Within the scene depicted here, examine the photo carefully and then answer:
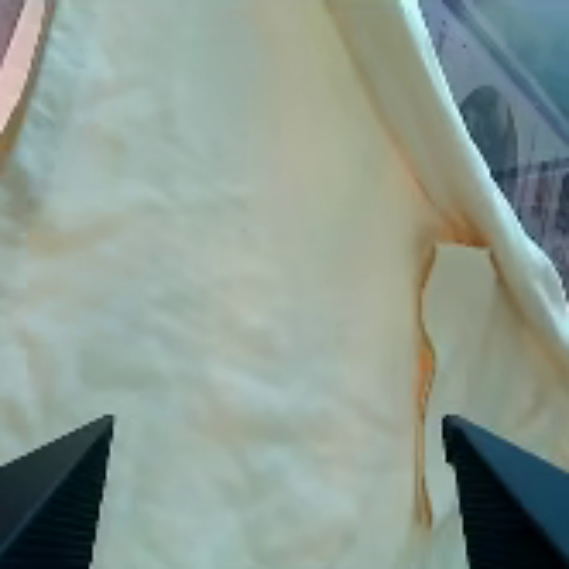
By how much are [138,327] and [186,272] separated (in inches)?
1.43

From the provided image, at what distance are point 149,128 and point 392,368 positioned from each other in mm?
226

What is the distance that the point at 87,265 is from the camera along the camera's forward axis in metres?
0.30

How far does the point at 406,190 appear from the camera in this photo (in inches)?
20.25

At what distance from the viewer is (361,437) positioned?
45.4 centimetres

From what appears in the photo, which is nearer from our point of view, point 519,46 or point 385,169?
point 385,169

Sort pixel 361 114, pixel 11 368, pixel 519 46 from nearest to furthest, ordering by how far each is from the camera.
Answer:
pixel 11 368, pixel 361 114, pixel 519 46

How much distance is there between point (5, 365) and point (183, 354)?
0.09m

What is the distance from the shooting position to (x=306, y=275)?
16.39 inches

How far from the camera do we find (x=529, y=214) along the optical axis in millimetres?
721

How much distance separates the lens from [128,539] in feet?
1.01

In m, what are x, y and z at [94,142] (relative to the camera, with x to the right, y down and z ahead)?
(-0.069, -0.052, 0.302)

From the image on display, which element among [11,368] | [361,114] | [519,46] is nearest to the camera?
[11,368]

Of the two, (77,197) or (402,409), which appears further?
(402,409)

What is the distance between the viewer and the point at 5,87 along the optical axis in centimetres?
27.3

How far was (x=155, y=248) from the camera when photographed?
1.073 ft

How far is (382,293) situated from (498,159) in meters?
0.24

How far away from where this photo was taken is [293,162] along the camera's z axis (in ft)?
1.34

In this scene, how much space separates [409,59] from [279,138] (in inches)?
5.42

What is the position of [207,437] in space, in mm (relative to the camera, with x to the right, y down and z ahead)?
(-33, 65, 348)

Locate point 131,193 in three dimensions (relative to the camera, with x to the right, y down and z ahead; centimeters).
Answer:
(-5.8, -3.5, 31.6)

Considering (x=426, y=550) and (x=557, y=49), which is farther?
(x=557, y=49)

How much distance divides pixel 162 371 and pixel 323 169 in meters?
0.16
